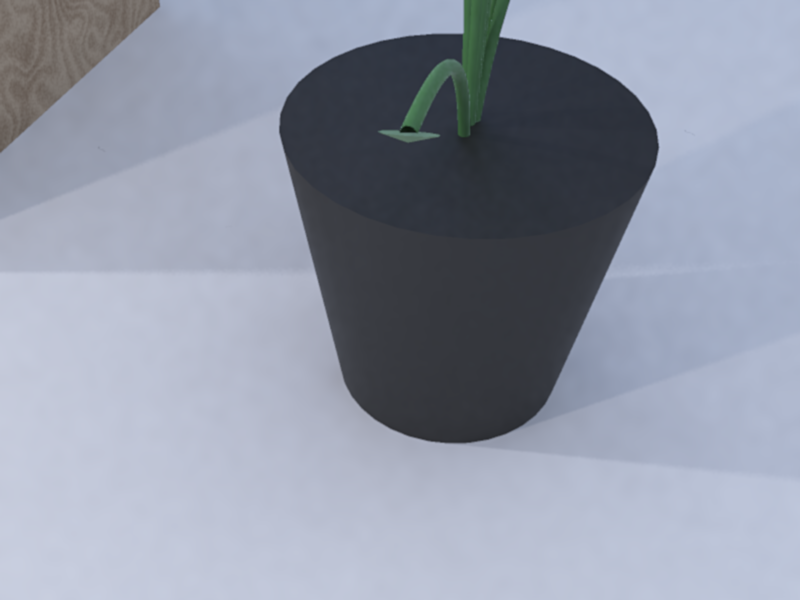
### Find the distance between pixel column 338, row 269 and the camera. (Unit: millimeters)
320mm, roughly.

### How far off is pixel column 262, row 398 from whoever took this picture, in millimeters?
Pixel column 262, row 398 sits about 384mm away.

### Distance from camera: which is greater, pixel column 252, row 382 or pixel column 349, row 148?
Pixel column 252, row 382 is further away.

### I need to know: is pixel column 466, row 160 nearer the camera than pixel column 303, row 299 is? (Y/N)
Y

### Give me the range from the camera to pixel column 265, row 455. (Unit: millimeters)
Close to 364mm.

